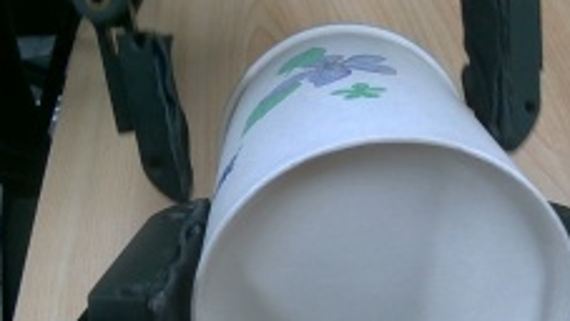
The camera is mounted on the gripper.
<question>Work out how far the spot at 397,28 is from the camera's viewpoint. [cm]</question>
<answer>32.1 centimeters.</answer>
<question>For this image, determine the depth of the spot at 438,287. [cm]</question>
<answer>7.5 centimeters.</answer>
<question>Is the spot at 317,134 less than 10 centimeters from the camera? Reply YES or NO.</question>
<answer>YES.</answer>
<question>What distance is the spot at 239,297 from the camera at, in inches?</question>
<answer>3.0 inches.</answer>
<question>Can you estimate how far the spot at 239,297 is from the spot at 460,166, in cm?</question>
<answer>3.6 centimeters.</answer>
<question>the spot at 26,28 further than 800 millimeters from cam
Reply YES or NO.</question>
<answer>NO.</answer>
